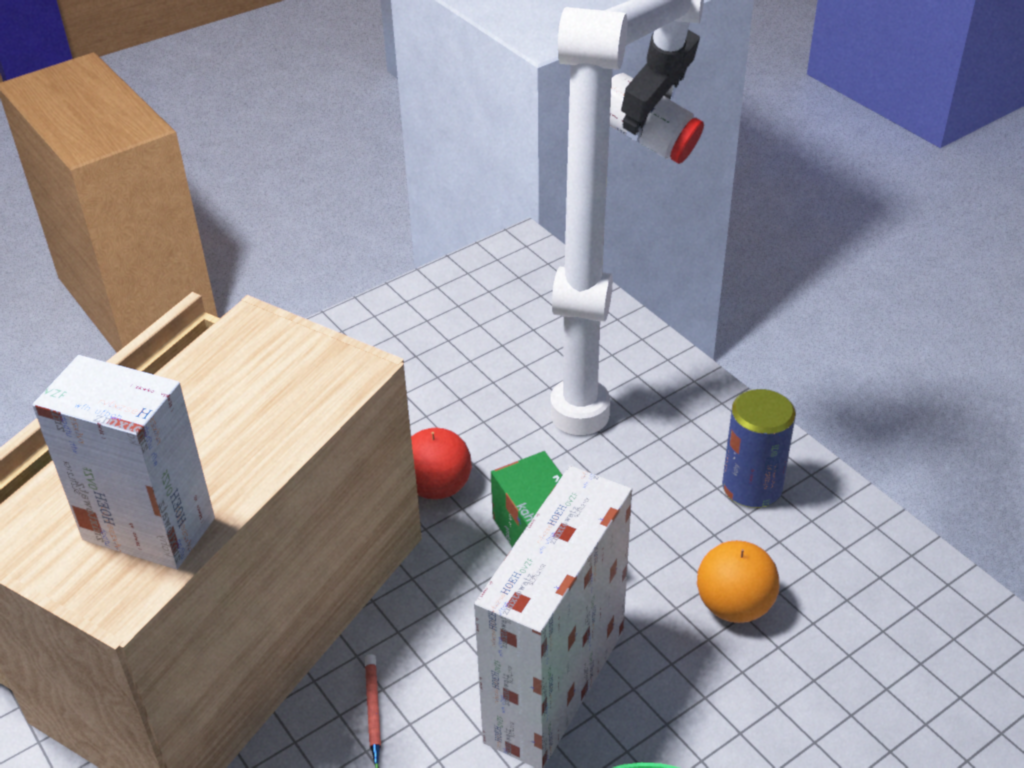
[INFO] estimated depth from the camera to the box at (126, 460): 0.98 metres.
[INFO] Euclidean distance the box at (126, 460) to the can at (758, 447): 0.66 metres.
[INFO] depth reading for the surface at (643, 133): 1.77 metres.
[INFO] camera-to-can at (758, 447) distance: 1.36 metres.
